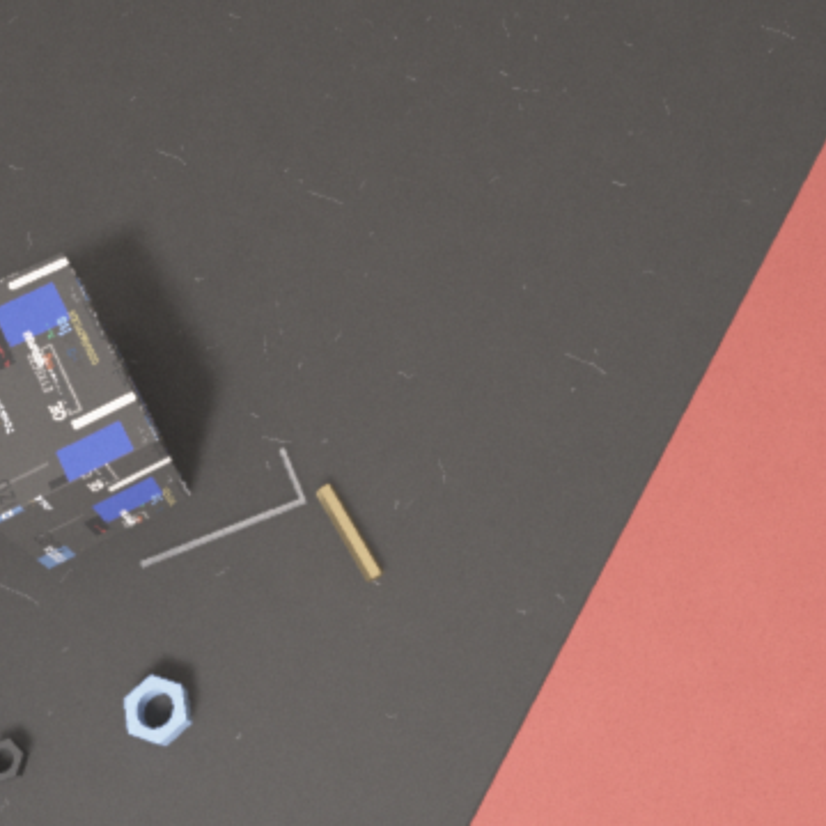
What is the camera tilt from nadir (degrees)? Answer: approximately 25°
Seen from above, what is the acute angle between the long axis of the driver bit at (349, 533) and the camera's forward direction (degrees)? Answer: approximately 35°
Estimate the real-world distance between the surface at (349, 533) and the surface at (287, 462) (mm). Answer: approximately 51 mm
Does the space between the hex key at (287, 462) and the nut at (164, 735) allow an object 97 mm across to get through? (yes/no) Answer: no
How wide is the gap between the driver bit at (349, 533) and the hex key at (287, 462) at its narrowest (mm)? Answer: approximately 6 mm
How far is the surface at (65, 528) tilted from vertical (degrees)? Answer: approximately 0°
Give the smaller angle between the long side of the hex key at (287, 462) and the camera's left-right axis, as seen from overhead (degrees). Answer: approximately 24°
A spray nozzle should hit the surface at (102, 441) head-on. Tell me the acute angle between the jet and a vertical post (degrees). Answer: approximately 0°
